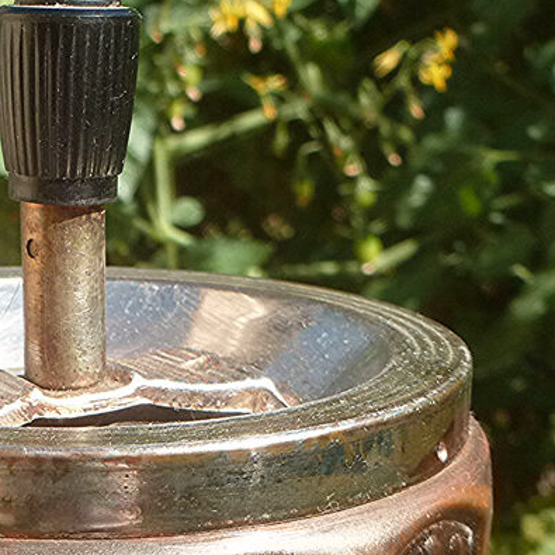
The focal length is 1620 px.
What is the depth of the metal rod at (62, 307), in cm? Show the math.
Opposite edges: (62, 206), (62, 390)
True size ~ 2.9 cm
Apparent size = 390 - 206 = 184 px
Depth = focal length * true size / apparent size = 1620 * 2.9 / 184 = 25.5 cm
